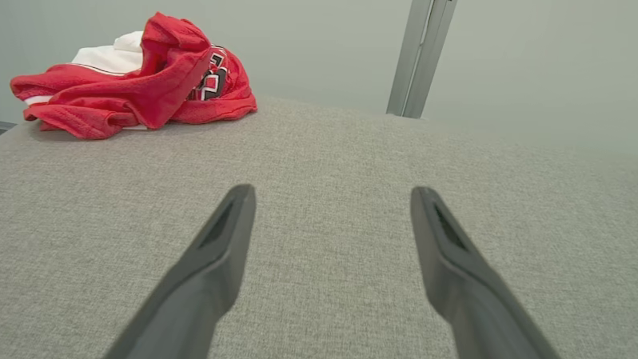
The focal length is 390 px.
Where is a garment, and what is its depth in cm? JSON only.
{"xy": [94, 97], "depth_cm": 33.8}
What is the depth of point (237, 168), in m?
0.320
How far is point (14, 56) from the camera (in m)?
0.797
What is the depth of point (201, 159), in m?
0.327
